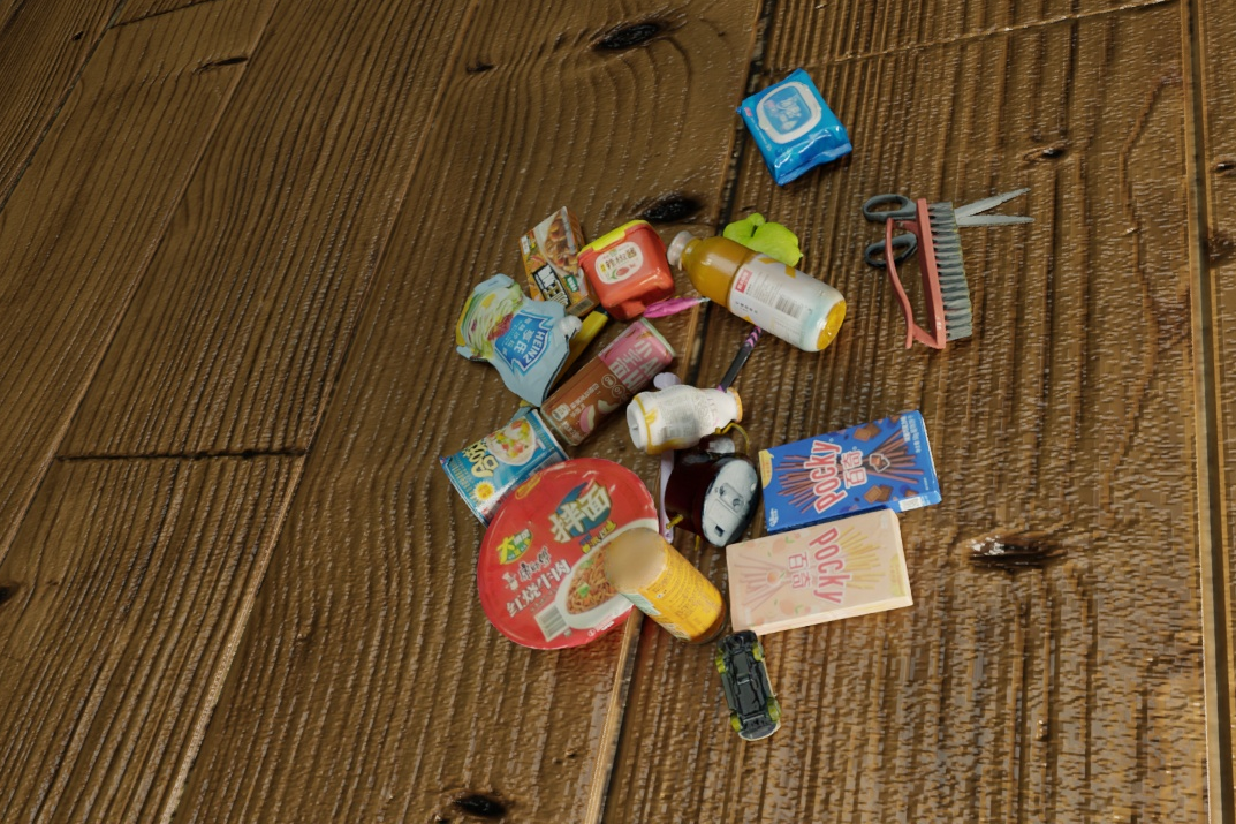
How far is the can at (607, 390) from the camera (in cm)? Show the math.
Endpoints: (553, 430), (662, 335)
True size ≈ 15.2 cm
Apparent size = √((662 − 553)² + (430 − 335)²) = 145 px
Focal length ≈ 1060 px
Depth = focal length × true size ÷ apparent size = 1060 × 15.2 ÷ 145 = 111.1 cm
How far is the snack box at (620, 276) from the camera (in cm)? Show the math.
Endpoints: (600, 237), (643, 312)
True size ≈ 9.6 cm
Apparent size = √((643 − 600)² + (312 − 237)²) = 86 px
Depth = focal length × true size ÷ apparent size = 1060 × 9.6 ÷ 86 = 118.3 cm
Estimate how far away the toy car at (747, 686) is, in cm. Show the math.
Endpoints: (734, 633), (761, 739)
True size ≈ 9.3 cm
Apparent size = √((761 − 734)² + (739 − 633)²) = 109 px
Depth = focal length × true size ÷ apparent size = 1060 × 9.3 ÷ 109 = 90.4 cm
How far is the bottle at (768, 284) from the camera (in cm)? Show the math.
Endpoints: (670, 244), (840, 328)
True size ≈ 19.2 cm
Apparent size = √((840 − 670)² + (328 − 244)²) = 190 px
Depth = focal length × true size ÷ apparent size = 1060 × 19.2 ÷ 190 = 107.1 cm
